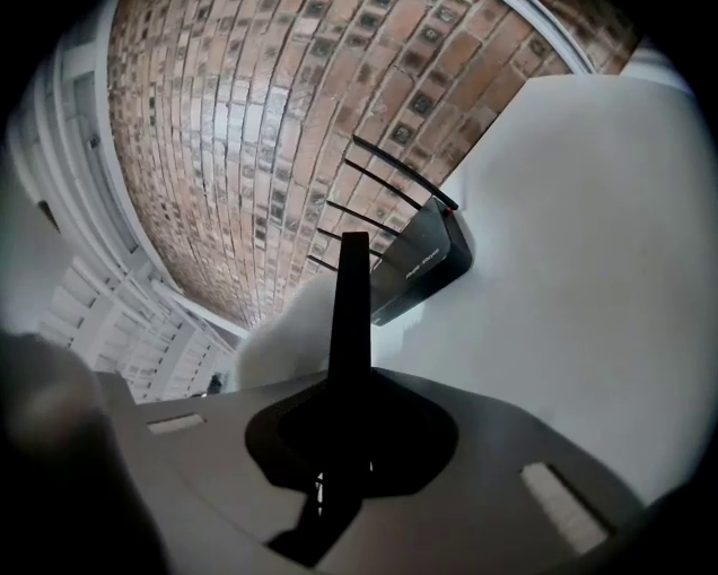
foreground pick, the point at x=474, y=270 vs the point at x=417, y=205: the point at x=474, y=270
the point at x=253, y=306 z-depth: 120 centimeters
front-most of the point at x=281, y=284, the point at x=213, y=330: the point at x=281, y=284
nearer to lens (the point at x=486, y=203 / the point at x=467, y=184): the point at x=486, y=203
